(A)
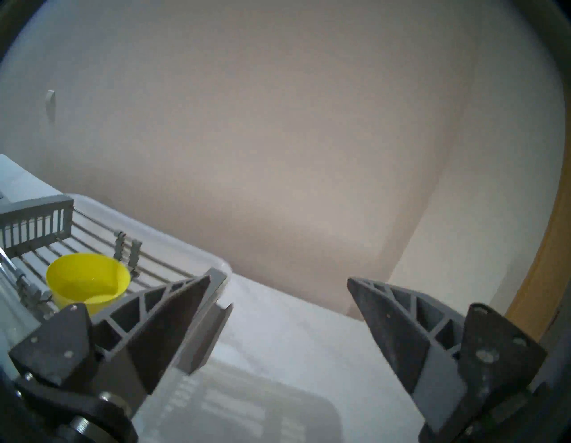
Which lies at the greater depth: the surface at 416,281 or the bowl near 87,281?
The surface at 416,281, I'd say.
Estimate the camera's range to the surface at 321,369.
The surface at 321,369 sits about 53.4 centimeters away.
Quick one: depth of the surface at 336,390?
The camera is 48.0 centimeters from the surface at 336,390.
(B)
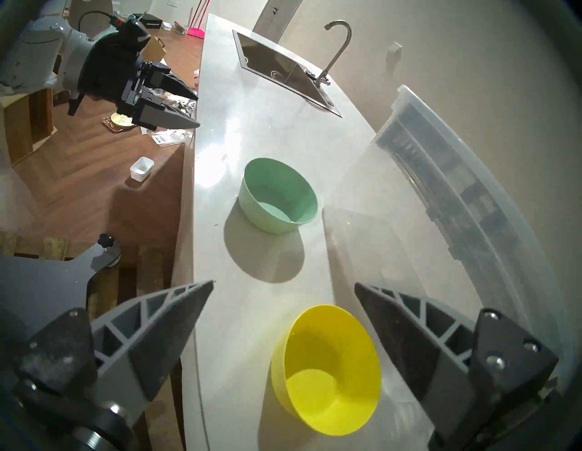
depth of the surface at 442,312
Around 7.0 centimeters.
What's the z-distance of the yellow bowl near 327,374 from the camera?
Estimated at 22.9 centimeters.
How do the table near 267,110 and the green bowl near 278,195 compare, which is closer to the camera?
The green bowl, it seems.
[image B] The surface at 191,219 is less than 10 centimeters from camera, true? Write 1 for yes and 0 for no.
0
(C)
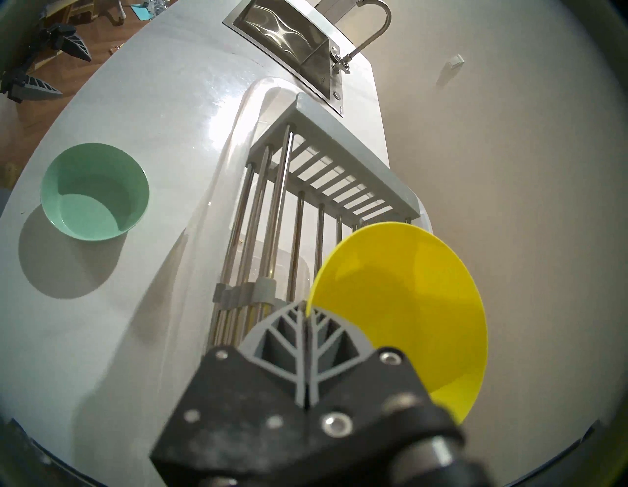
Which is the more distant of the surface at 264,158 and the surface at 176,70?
The surface at 176,70 is more distant.
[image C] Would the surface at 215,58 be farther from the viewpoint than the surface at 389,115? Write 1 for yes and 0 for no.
0
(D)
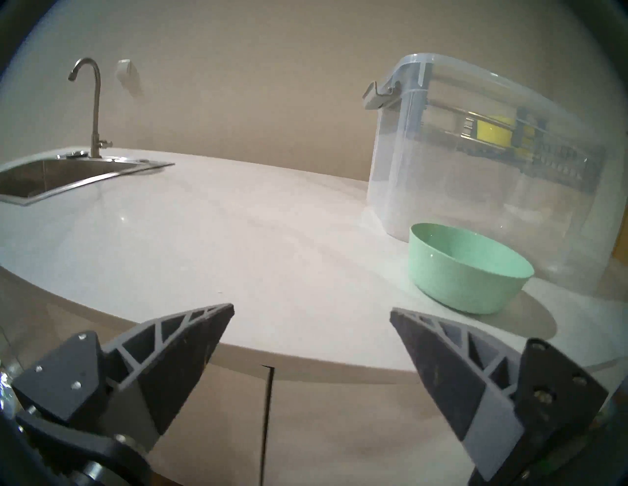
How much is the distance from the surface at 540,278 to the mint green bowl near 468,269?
About 24.8 centimeters, straight-line.
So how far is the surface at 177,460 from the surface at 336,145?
It comes to 117.0 centimeters.
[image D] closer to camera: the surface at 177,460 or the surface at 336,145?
Going with the surface at 177,460.
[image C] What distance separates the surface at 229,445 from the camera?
Somewhere near 4.5 centimeters.
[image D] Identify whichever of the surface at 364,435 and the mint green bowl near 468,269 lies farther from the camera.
Looks like the mint green bowl near 468,269.
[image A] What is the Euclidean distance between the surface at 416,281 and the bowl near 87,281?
Just about 111.8 centimeters.
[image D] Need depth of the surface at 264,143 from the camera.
110.5 centimeters, roughly.
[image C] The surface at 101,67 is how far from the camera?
It's 28.2 centimeters away.
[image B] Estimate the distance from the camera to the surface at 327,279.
It's roughly 31.8 centimeters from the lens.
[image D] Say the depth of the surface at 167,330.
About 7.6 centimeters.
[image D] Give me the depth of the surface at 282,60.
96.2 centimeters, roughly.
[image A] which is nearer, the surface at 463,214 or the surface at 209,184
The surface at 463,214 sits closer.
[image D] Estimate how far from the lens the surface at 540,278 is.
Roughly 28.9 centimeters.
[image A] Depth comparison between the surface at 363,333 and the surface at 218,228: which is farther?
The surface at 218,228 is deeper.
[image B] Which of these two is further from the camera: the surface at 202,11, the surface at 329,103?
The more distant is the surface at 202,11.
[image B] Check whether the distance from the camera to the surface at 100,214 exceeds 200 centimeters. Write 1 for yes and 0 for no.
0
